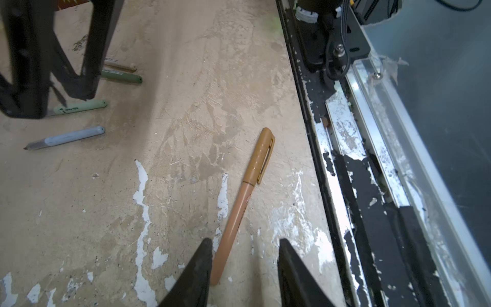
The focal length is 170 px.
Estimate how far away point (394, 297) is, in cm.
12.1
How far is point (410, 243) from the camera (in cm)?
13.1
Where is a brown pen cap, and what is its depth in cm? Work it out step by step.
Pixel: (261, 155)
Edges: (250, 184), (270, 131)
Size in the image = √((270 - 250)² + (184 - 131)²) = 57 px
True size ≈ 5.5 cm
Depth = focal length · true size / size in the image = 170 · 5.5 / 57 = 16.4 cm
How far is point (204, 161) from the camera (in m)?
0.189
